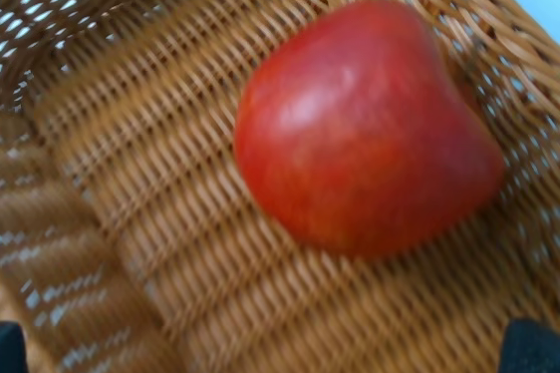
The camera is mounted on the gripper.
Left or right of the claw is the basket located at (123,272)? Hmm, left.
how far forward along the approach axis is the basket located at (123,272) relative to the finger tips 11.6 centimetres in the pointing direction.
